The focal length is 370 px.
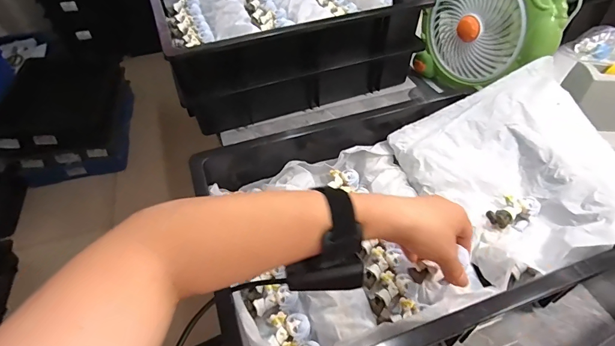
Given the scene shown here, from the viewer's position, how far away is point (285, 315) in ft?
1.362

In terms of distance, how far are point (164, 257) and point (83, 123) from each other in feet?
6.941

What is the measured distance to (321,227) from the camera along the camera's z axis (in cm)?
28.0

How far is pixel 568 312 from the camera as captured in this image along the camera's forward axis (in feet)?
1.440

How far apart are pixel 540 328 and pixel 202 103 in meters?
0.541

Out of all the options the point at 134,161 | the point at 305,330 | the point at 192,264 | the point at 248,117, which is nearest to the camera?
the point at 192,264

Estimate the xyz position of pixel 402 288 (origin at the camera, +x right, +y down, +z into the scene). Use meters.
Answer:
(0.108, 0.131, 0.427)

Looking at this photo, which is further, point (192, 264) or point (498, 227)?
point (498, 227)

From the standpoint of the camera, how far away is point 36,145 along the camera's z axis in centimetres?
211.5

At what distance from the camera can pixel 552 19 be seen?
20.33 inches

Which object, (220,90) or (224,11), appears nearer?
(220,90)

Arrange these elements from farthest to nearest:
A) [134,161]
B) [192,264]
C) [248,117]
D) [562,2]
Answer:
[134,161] → [248,117] → [562,2] → [192,264]

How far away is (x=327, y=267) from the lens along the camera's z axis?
12.93 inches

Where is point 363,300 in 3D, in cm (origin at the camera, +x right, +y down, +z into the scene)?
(6.2, 14.1, 41.6)

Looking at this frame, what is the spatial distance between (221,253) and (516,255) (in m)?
0.347

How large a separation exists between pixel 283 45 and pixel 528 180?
38.3 cm

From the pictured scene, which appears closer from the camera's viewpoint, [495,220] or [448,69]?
[495,220]

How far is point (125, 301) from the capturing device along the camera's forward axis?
21.9 cm

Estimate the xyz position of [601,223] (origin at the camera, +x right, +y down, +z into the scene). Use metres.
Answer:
(0.320, 0.055, 0.403)

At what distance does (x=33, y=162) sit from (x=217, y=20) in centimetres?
207.3

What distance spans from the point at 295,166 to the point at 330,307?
20.2 centimetres

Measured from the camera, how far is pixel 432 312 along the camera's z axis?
34.9 centimetres

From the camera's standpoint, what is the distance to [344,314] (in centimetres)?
40.4
